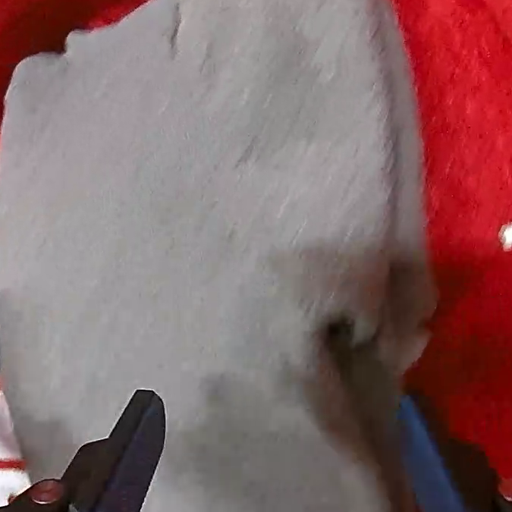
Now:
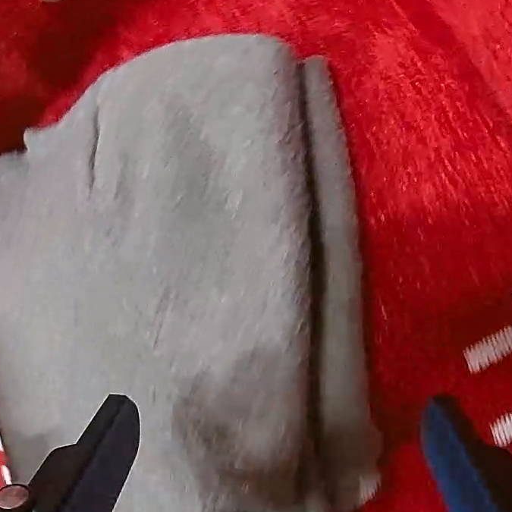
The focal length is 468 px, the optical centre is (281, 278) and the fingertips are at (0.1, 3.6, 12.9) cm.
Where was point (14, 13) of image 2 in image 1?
out of view
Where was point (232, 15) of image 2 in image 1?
out of view
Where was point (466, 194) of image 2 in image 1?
[499, 114]
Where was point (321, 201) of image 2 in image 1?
[396, 93]
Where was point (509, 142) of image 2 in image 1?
out of view
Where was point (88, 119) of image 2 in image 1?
[165, 9]
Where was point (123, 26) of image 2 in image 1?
out of view
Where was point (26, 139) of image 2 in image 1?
[69, 41]
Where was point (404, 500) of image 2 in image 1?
[450, 364]
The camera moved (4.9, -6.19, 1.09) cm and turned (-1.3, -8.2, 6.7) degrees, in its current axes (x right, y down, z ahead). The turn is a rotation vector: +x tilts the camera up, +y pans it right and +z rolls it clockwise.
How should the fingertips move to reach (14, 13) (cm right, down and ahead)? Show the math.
In image 1: out of view, so can't triangulate
Depth ~ 18.9 cm
Right of the camera ~ -14.2 cm
Down from the camera ~ -14.1 cm
From the fingertips = (right, down, depth) - fingertips = (-14.2, -14.1, 18.9) - (0.1, 3.6, 12.9) = (-14.3, -17.7, 6.0) cm
Would the fingertips close on that exact spot? no
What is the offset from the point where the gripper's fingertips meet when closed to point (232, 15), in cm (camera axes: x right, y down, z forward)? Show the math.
In image 1: out of view, so can't triangulate
Depth ~ 20.0 cm
Right of the camera ~ -2.4 cm
Down from the camera ~ -12.7 cm
From the fingertips = (right, down, depth) - fingertips = (-2.4, -12.7, 20.0) - (0.1, 3.6, 12.9) = (-2.5, -16.3, 7.1) cm
Would the fingertips close on that exact spot? no
